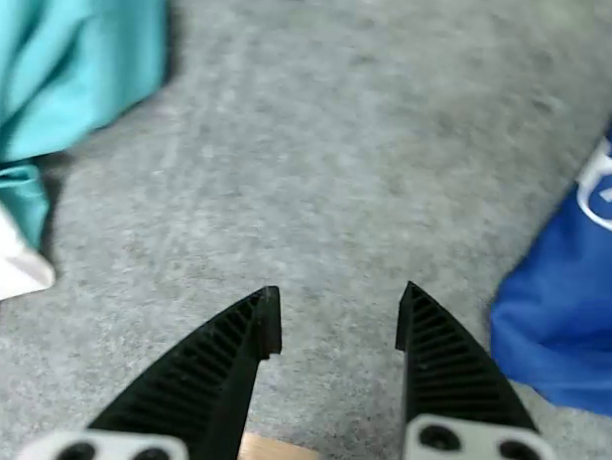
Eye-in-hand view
Of point <73, 239> and point <60, 80>, which has the smaller depth?
point <60, 80>
Depth estimate for the teal shirt at pixel <71, 63>, please. No need to be exact.
16 centimetres
what depth is point <348, 249> at
No need to be exact.
23 centimetres
